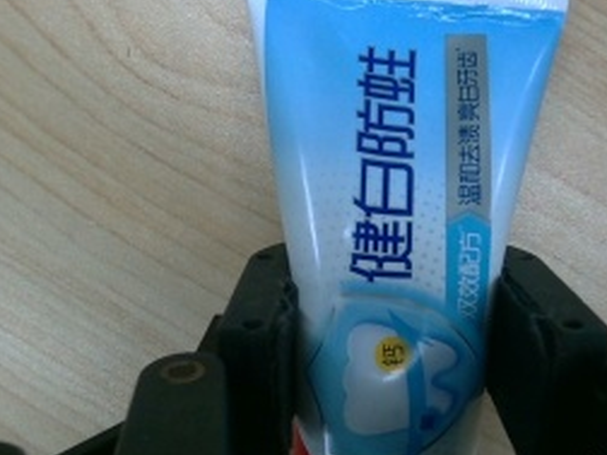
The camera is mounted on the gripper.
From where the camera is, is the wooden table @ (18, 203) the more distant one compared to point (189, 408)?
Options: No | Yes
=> Yes
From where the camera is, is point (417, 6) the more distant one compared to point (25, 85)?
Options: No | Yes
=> No
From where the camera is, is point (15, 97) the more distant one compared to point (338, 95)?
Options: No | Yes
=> Yes
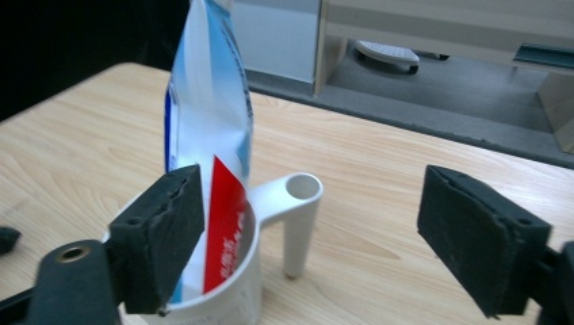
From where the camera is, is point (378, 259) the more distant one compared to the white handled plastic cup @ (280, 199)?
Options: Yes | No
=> Yes
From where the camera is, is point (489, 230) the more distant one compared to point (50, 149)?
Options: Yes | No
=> No
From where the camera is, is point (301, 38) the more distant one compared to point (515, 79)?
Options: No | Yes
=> No
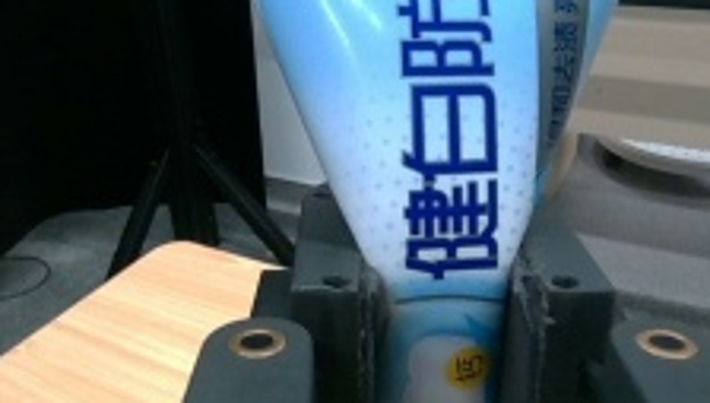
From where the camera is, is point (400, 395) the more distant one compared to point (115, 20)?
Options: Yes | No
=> No
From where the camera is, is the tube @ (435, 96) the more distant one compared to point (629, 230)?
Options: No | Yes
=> No
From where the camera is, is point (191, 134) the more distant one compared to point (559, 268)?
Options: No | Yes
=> Yes
